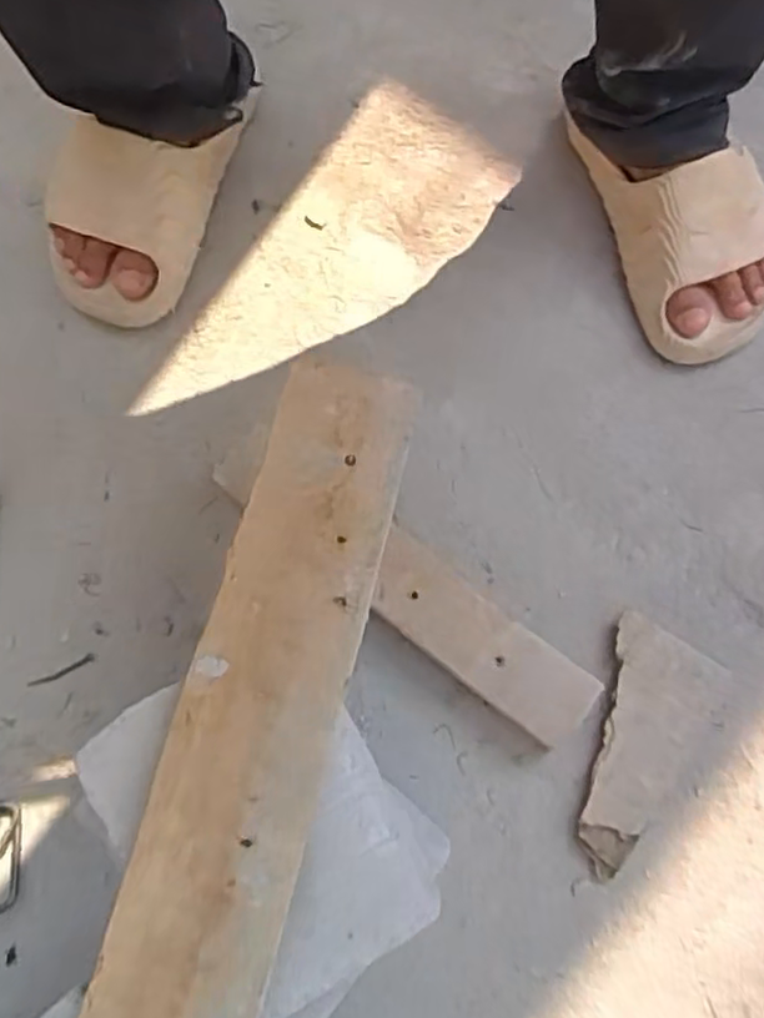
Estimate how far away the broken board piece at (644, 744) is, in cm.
56.2
